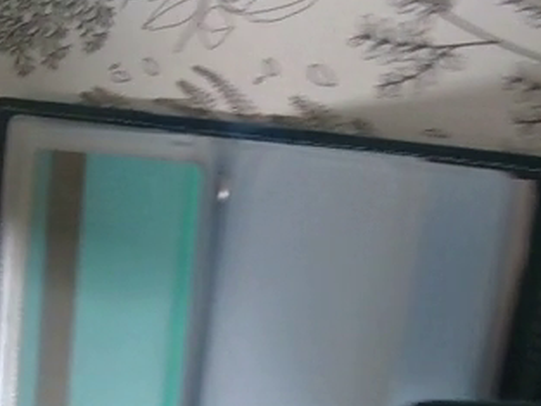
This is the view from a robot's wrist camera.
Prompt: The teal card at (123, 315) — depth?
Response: approximately 168 millimetres

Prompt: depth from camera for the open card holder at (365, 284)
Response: approximately 140 millimetres

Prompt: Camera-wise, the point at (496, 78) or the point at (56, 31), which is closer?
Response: the point at (496, 78)

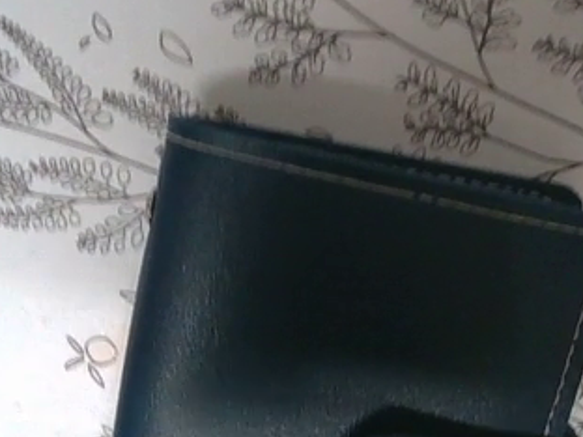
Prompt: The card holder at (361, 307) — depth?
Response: approximately 114 millimetres

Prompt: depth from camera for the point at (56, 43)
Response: approximately 129 millimetres

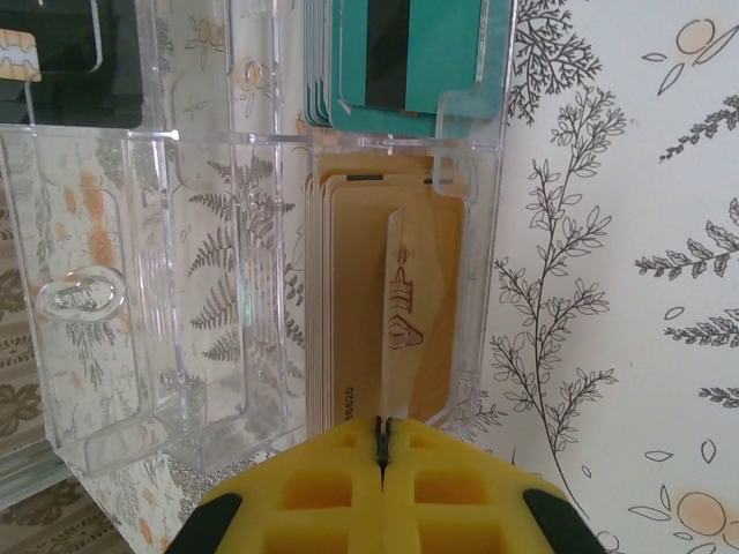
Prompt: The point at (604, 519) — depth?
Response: approximately 141 millimetres

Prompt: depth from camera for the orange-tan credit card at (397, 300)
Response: approximately 122 millimetres

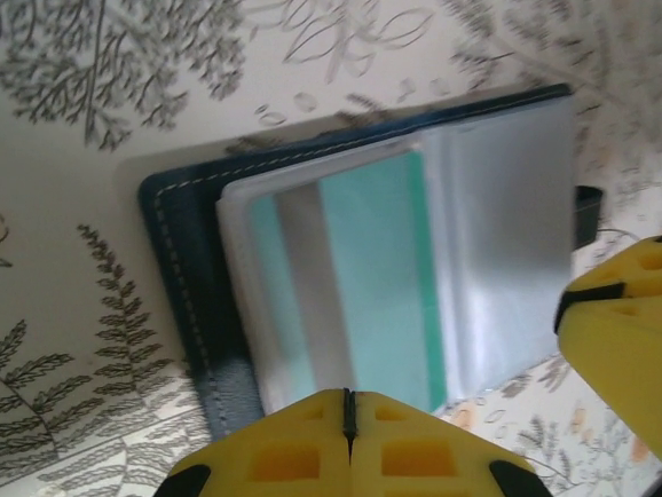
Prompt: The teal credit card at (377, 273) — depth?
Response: approximately 122 millimetres

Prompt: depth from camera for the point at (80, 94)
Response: approximately 85 millimetres

